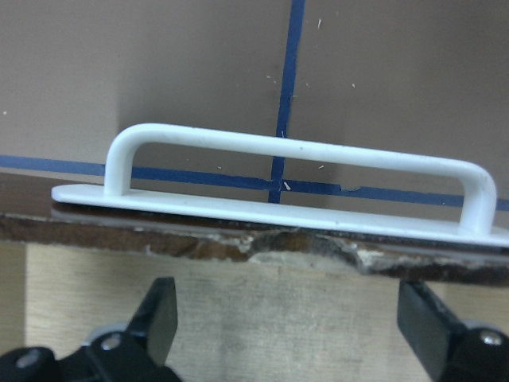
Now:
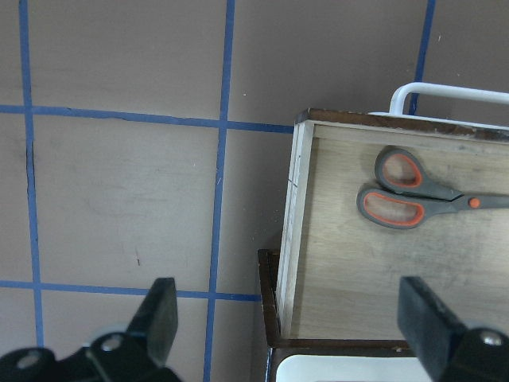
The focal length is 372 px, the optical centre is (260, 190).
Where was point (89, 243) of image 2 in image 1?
out of view
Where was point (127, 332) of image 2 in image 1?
on the gripper
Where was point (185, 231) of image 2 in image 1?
out of view
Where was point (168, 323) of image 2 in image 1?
on the gripper
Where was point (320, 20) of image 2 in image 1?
out of view
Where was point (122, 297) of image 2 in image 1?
out of view
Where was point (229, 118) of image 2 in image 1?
out of view
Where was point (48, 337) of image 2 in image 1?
out of view
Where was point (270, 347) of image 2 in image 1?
out of view
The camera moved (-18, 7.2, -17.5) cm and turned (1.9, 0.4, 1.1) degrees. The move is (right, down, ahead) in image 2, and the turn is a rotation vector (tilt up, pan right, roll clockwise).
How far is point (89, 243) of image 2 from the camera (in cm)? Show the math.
Match in image 1: out of view, so can't triangulate
Depth: about 49.5 cm
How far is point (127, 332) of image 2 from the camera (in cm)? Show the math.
Match in image 1: it moves with the camera, so can't triangulate
Depth: about 10.7 cm
